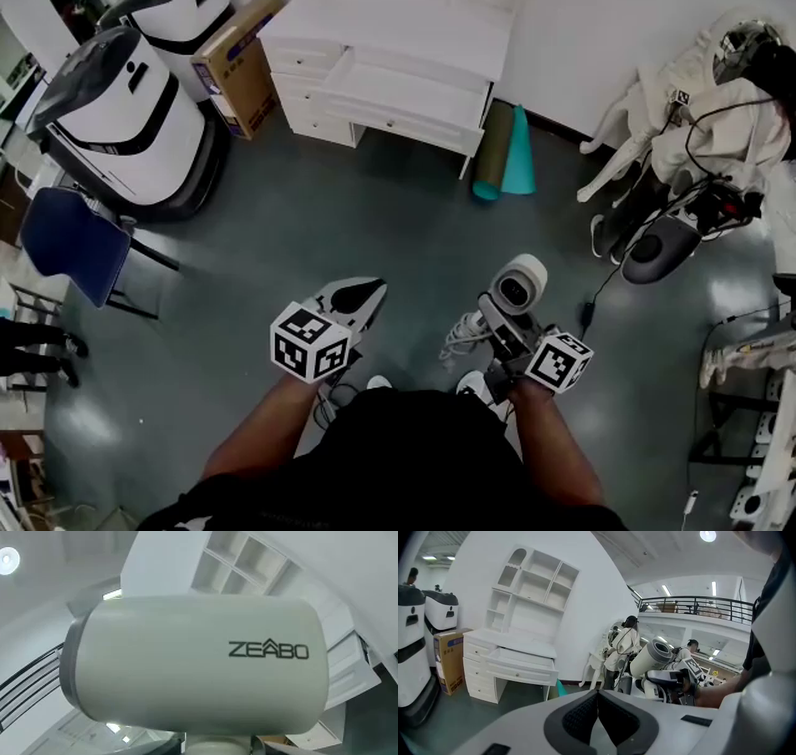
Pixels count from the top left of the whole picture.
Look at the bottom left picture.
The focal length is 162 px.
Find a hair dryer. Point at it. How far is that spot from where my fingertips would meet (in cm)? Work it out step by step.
Where the fingertips would meet: at (205, 735), depth ≈ 10.7 cm
Hair dryer: at (194, 666), depth ≈ 7.8 cm
Forward = object depth - fingertip depth = 7.8 - 10.7 = -2.9 cm
Right of the fingertips ≈ -0.4 cm
Down from the fingertips ≈ -5.0 cm
Straight-line distance = sqrt(forward^2 + right^2 + down^2) = sqrt((-2.9)^2 + (-0.4)^2 + (-5.0)^2) = 5.8 cm
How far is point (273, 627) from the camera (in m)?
0.083
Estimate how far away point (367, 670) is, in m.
0.469
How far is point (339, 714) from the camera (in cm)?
116.0
